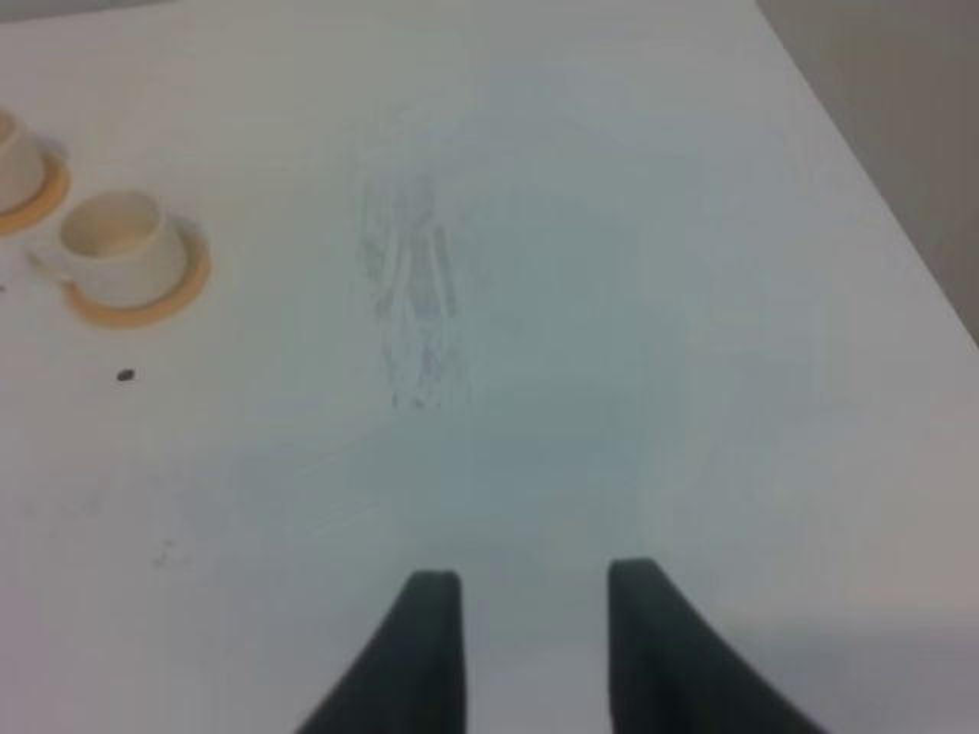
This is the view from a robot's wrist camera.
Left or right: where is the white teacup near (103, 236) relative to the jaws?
Left.
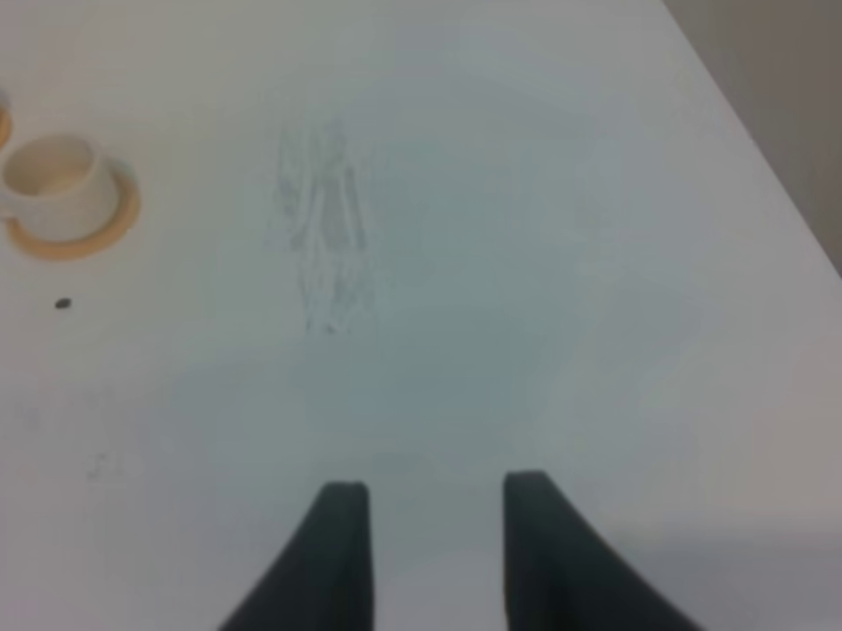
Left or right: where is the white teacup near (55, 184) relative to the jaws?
Left.
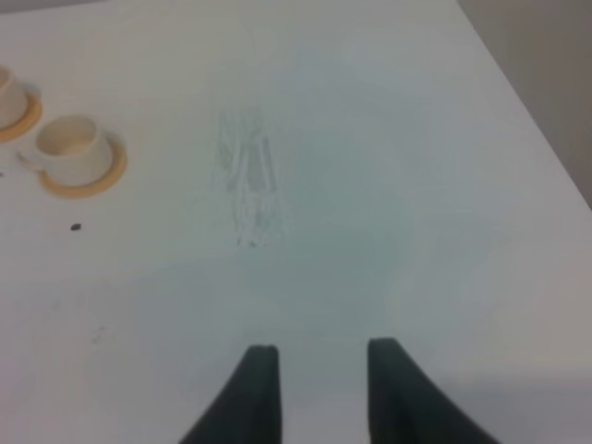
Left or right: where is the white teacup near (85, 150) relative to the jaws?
Left.
